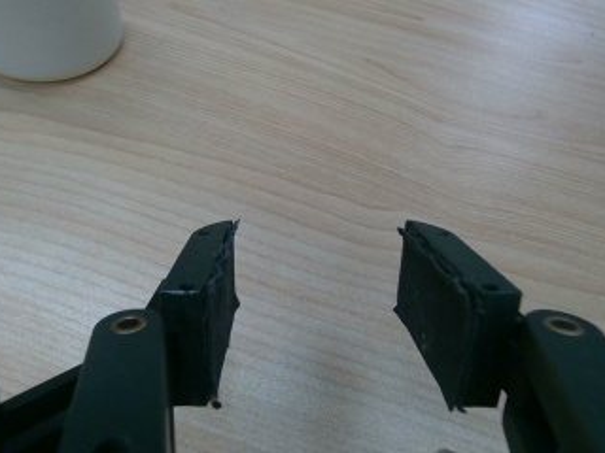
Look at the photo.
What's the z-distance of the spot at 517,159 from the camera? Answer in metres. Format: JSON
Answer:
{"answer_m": 0.197}
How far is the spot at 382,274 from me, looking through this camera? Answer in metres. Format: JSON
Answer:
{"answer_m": 0.154}
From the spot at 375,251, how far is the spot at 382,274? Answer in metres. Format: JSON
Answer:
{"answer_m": 0.010}
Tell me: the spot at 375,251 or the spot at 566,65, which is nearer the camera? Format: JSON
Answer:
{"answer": "spot at 375,251"}
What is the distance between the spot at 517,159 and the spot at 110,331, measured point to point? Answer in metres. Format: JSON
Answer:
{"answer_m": 0.192}
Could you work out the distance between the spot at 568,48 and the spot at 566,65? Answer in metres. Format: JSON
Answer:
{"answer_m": 0.019}
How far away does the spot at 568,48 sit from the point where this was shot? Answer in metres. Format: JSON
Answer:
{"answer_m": 0.256}
